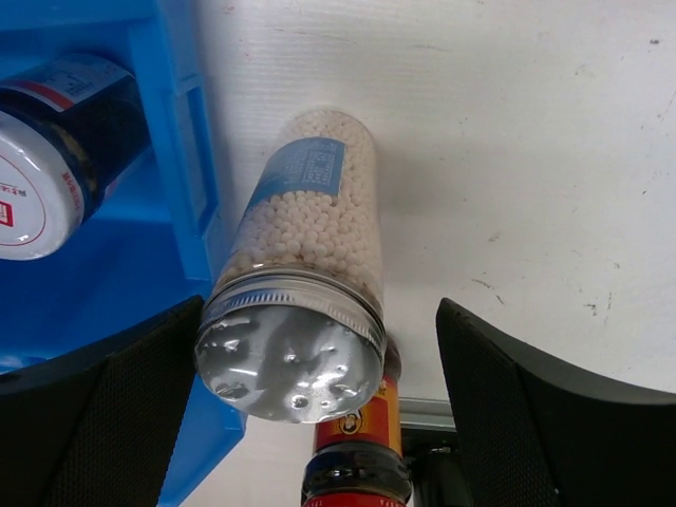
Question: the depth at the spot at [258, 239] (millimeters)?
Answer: 134 millimeters

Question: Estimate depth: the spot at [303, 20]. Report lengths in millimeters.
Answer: 197 millimeters

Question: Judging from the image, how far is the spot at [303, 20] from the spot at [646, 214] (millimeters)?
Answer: 230 millimeters

